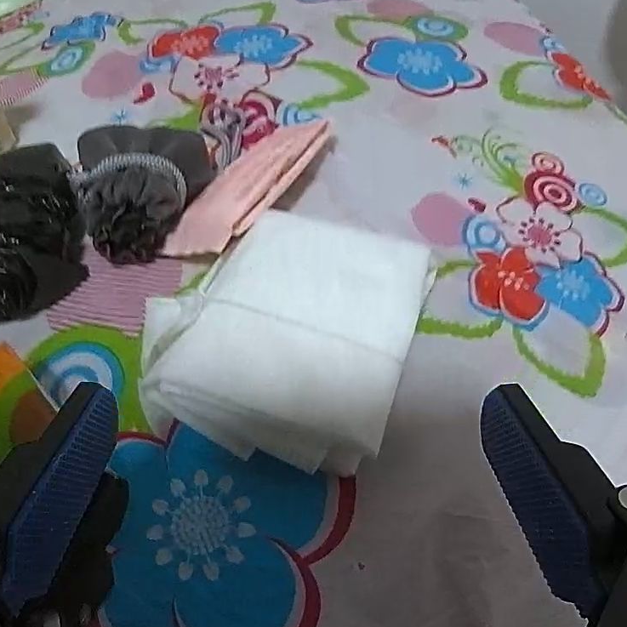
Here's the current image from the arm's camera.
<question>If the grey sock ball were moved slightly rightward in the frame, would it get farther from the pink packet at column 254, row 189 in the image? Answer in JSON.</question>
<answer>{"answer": "no"}</answer>
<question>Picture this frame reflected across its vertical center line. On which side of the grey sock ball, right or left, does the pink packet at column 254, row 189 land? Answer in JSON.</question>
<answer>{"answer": "left"}</answer>
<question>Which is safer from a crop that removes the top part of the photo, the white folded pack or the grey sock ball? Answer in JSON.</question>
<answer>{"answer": "the white folded pack"}</answer>
